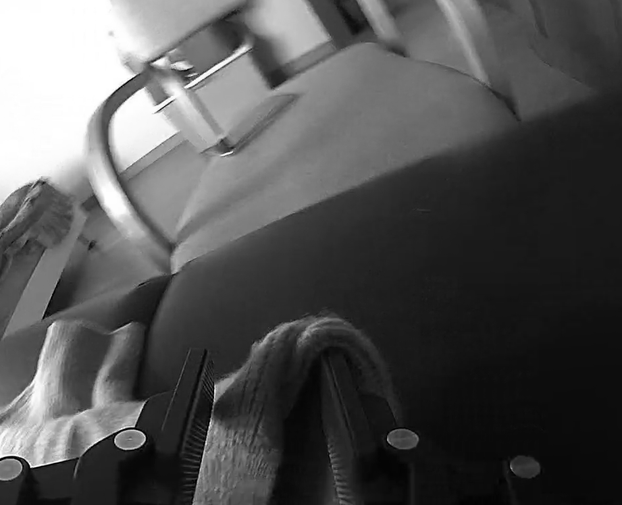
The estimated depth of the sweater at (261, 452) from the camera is 108 millimetres.
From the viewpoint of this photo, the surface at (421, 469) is 69 millimetres away.
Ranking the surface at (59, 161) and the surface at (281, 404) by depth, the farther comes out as the surface at (59, 161).
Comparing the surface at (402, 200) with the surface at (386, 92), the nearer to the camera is the surface at (402, 200).
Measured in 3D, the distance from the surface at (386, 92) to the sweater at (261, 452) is 517 millimetres.
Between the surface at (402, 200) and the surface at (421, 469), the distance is 194 millimetres.
